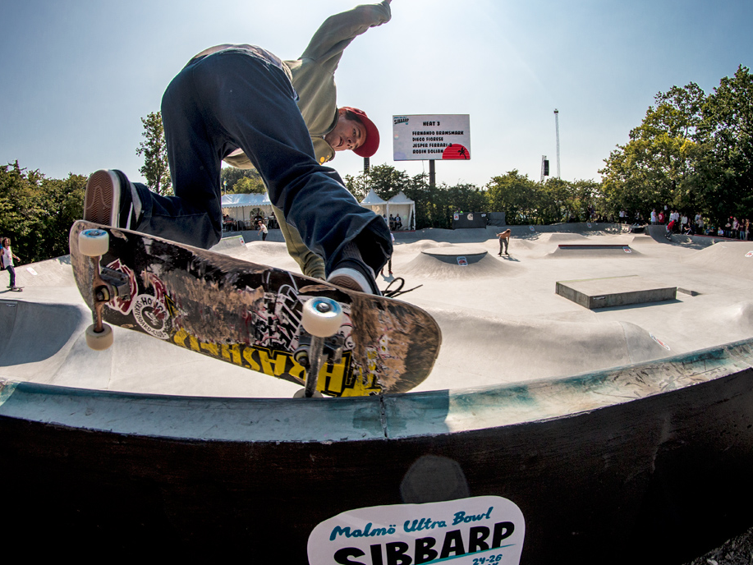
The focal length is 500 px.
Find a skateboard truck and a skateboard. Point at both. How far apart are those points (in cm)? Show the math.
Skateboard truck: at (101, 286), depth ≈ 100.9 cm
Skateboard: at (250, 315), depth ≈ 101.6 cm
Offset in the image plane ≈ 30.1 cm
Depth offset = 101.6 − 100.9 = 0.7 cm
Distance = √(offset in the image plane² + depth offset²) = √(30.1² + 0.7²) = 30.1 cm
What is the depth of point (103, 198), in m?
1.078
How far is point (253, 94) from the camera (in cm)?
114.7
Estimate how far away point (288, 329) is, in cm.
99.0
